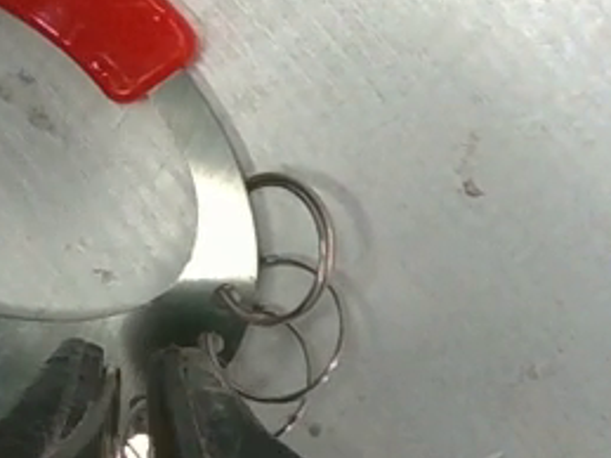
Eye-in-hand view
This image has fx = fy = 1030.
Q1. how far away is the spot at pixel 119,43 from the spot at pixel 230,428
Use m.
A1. 0.080 m

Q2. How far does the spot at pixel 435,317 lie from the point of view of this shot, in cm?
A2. 16.5 cm, roughly.

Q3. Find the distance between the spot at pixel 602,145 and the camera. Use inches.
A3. It's about 6.2 in away.

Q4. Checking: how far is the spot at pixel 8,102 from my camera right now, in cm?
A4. The camera is 16.7 cm from the spot at pixel 8,102.

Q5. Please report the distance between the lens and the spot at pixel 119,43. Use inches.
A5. The depth is 6.3 in.

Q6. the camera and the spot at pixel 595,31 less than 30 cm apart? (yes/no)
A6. Yes

